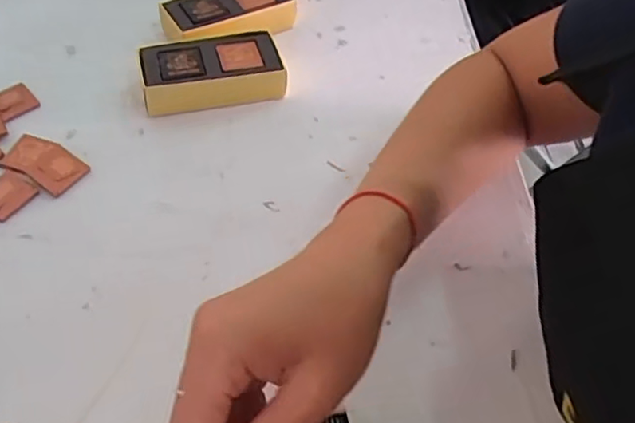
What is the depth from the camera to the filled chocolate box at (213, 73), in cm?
49.1
